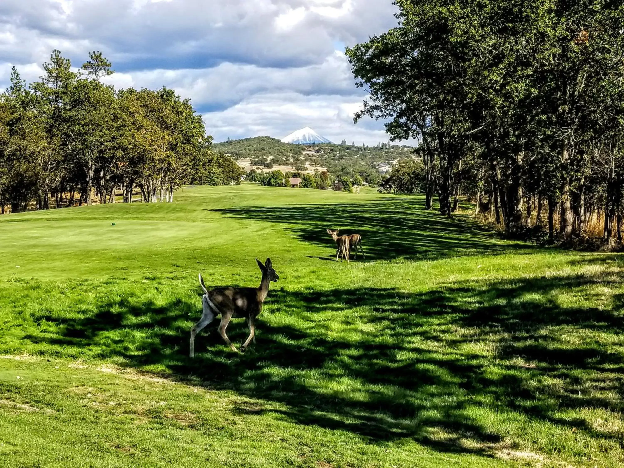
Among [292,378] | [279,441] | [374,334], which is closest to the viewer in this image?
[279,441]

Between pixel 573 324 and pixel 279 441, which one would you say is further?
pixel 573 324

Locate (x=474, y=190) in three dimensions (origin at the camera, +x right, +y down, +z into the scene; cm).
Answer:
(1115, -298, 3441)

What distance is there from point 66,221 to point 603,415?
37.2 meters

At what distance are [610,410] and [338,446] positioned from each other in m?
5.48

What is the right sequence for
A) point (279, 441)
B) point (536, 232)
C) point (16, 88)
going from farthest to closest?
1. point (16, 88)
2. point (536, 232)
3. point (279, 441)

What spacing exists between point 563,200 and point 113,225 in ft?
90.4

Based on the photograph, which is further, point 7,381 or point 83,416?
point 7,381

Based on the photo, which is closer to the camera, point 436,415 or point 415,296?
point 436,415

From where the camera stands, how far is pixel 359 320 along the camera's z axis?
14789mm

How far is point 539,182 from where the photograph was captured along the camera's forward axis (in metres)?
28.5

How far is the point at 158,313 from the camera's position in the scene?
609 inches

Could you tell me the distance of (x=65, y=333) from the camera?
14.6m

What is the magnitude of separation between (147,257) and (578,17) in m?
24.5

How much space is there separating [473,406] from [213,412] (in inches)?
197

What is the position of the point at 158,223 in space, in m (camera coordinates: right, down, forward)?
(-10.56, -0.72, 34.47)

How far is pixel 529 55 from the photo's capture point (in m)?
27.2

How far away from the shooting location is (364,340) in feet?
44.3

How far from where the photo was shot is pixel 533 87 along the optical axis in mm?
26438

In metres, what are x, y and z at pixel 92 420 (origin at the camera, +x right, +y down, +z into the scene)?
(-3.24, 2.75, 7.40)

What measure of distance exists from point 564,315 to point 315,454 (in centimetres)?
957

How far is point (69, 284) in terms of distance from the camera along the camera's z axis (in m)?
16.7

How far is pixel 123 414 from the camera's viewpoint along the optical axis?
812 cm
